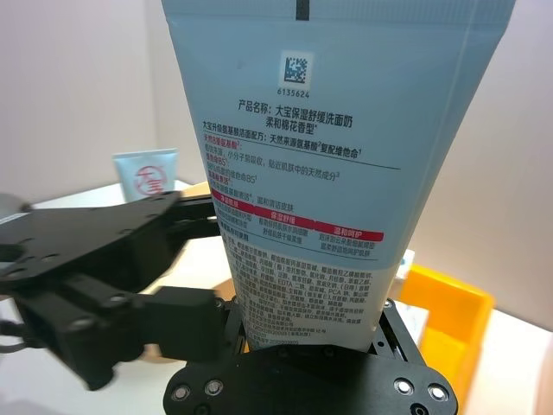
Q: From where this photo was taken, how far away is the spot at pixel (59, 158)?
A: Roughly 70.3 cm.
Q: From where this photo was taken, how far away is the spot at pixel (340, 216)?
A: Roughly 8.9 cm.
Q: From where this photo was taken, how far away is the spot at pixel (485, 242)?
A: Roughly 43.8 cm.
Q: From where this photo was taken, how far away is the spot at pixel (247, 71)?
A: Roughly 8.1 cm.
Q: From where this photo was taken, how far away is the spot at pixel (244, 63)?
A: Roughly 8.0 cm.
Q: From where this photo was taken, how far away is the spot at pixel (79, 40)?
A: Roughly 64.7 cm.
